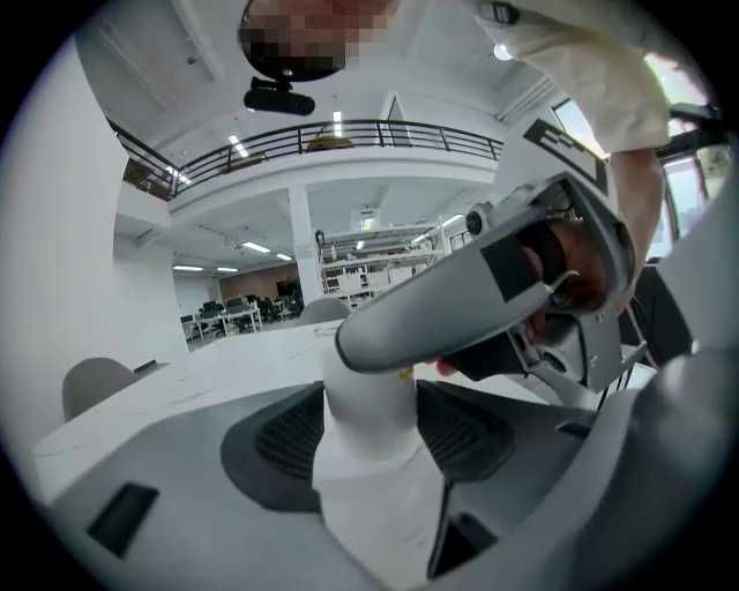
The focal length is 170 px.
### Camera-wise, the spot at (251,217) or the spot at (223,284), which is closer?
Of the spot at (251,217) and the spot at (223,284), the one in front from the camera's view is the spot at (251,217).

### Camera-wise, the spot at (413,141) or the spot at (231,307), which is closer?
Of the spot at (413,141) and the spot at (231,307), the one in front from the camera's view is the spot at (413,141).

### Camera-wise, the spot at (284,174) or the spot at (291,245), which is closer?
Of the spot at (284,174) and the spot at (291,245), the one in front from the camera's view is the spot at (284,174).

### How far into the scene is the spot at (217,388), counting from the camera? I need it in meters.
In camera coordinates, the spot at (217,388) has a depth of 0.21 metres.

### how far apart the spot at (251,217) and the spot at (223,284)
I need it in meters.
The direct distance between the spot at (251,217) and the spot at (223,284) works out to 3.68 metres.

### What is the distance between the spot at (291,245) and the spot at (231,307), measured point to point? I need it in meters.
The 3D distance between the spot at (291,245) and the spot at (231,307) comes to 2.83 metres.

